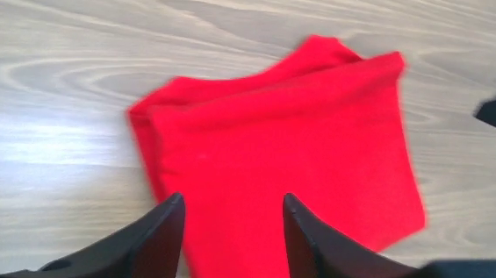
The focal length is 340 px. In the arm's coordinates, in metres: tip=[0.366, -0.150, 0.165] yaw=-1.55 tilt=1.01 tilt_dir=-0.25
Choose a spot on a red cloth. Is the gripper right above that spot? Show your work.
Red cloth: pixel (309, 128)
Going straight down, the gripper lands at: (169, 194)
Error right in the image ≈ 0.130 m
Error up in the image ≈ 0.061 m
Image right, in the arm's axes = (cos(yaw), sin(yaw)) = (cos(-1.55), sin(-1.55)) = (0.021, -1.000)
Image up, in the arm's axes = (-sin(yaw), cos(yaw)) = (1.000, 0.021)
Move = error right × image right + error up × image up = 0.130 × (0.021, -1.000) + 0.061 × (1.000, 0.021) = (0.064, -0.129) m
Target = tip + move = (0.366, -0.150) + (0.064, -0.129) = (0.430, -0.279) m
Length of the move = √(0.064² + (-0.129)²) = 0.144 m
Lined up (within 0.02 m)? 0.144 ≥ 0.02, so no
